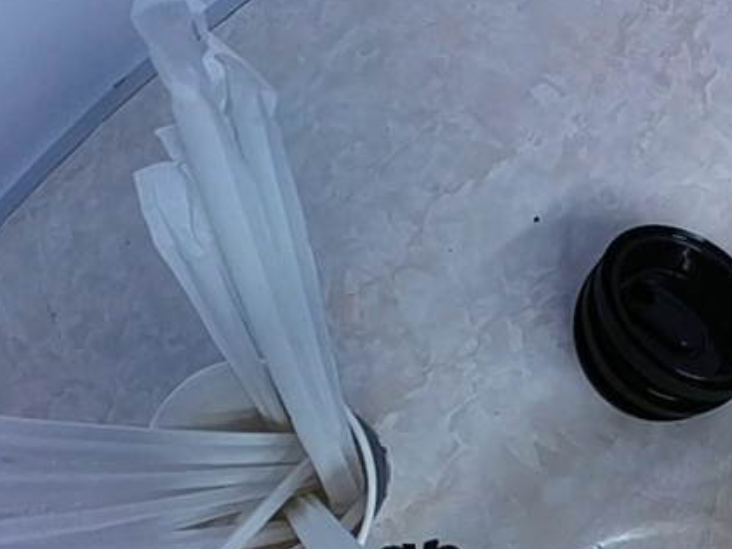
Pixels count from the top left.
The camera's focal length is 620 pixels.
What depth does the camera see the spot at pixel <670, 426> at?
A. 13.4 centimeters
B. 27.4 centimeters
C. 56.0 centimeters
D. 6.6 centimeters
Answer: B
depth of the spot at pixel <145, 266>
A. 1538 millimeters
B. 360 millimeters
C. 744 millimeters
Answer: B
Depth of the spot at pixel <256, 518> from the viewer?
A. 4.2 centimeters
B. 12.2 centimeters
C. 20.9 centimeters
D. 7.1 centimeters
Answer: C
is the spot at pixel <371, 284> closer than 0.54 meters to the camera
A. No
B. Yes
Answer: B
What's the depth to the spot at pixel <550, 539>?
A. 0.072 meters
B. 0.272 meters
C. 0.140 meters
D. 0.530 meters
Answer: B
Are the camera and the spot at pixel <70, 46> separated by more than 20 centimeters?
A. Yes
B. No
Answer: A
